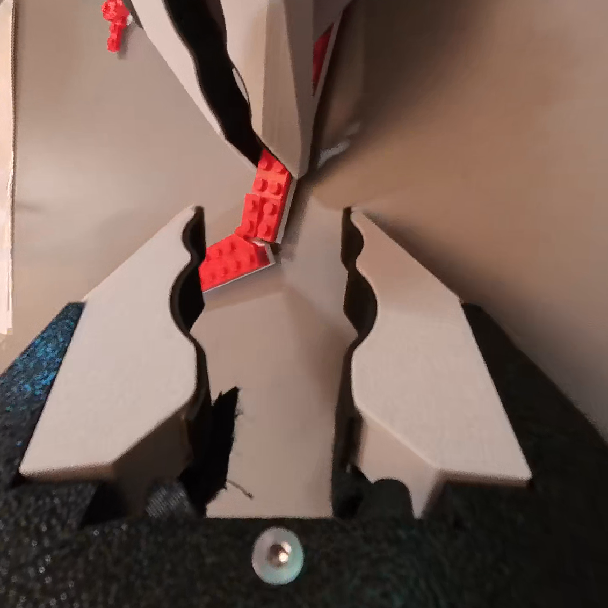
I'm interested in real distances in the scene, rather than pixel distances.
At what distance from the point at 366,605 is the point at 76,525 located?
37 mm

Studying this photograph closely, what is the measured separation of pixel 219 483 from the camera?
0.648 ft

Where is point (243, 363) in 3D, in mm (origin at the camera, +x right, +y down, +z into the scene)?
(-27, 23, 187)

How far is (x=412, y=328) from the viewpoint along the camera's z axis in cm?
9.0

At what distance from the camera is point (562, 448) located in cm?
7.1

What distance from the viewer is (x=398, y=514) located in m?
0.062

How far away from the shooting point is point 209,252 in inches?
7.13

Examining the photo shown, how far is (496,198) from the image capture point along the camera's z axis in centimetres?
12.7

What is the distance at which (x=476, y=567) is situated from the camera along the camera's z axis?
0.054 meters

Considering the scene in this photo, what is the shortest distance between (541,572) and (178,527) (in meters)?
0.044

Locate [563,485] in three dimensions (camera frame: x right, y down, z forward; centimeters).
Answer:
(3.6, 2.4, 6.7)

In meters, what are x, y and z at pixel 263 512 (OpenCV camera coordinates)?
(-0.017, 0.081, 0.184)

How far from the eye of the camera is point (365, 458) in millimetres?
77

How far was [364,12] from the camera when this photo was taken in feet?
0.475
